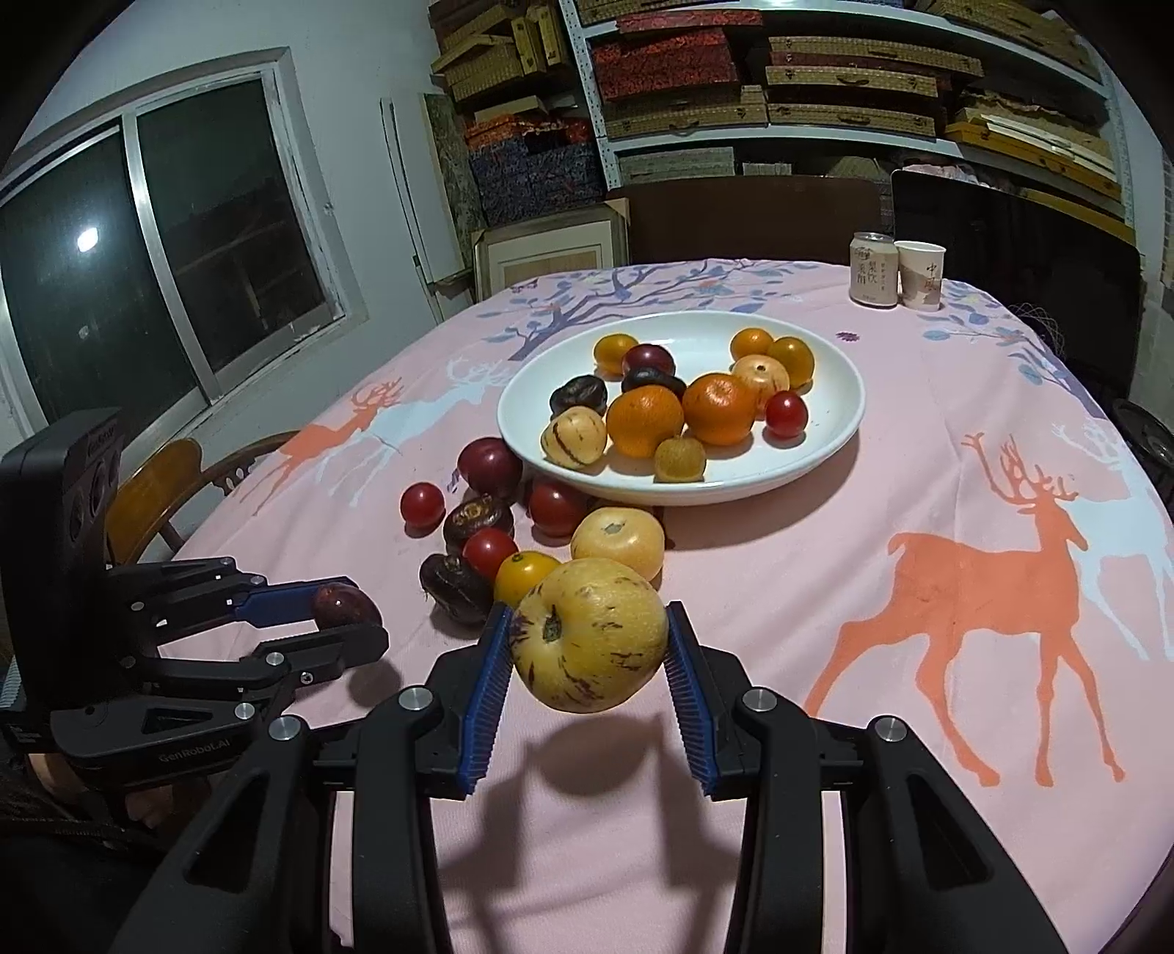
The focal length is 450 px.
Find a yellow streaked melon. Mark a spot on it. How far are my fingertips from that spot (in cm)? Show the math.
Where the fingertips would meet: at (593, 625), depth ≈ 12.9 cm
Yellow streaked melon: at (589, 635), depth ≈ 9.5 cm
Ahead = object depth - fingertip depth = 9.5 - 12.9 = -3.4 cm
Right of the fingertips ≈ -0.1 cm
Down from the fingertips ≈ -0.7 cm
Distance = √(ahead² + right² + down²) = √((-3.4)² + (-0.1)² + (-0.7)²) = 3.5 cm
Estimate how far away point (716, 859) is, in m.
0.108
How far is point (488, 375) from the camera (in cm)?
45.3
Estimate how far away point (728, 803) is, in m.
0.124
